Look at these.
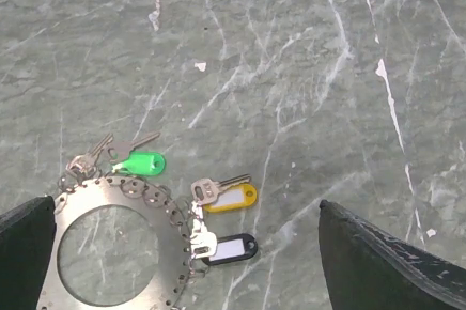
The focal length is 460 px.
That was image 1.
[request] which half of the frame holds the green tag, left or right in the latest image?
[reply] left
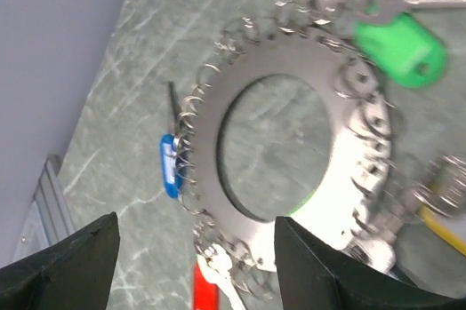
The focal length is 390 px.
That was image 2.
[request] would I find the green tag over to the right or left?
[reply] right
